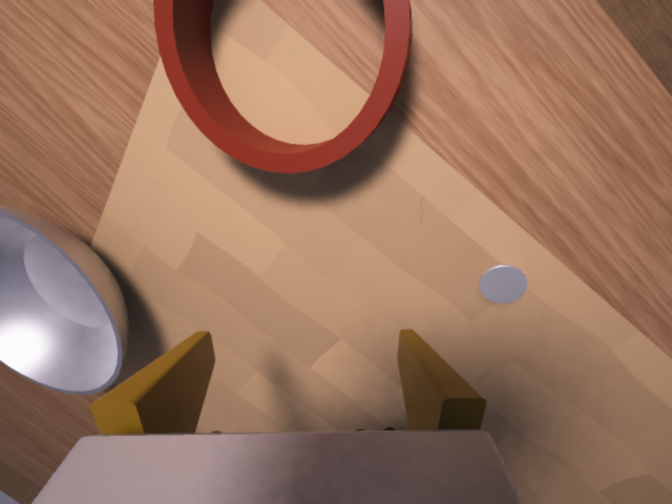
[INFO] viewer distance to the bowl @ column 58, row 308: 23.8 centimetres
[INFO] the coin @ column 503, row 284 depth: 15.7 centimetres
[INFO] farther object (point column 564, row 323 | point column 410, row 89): point column 564, row 323
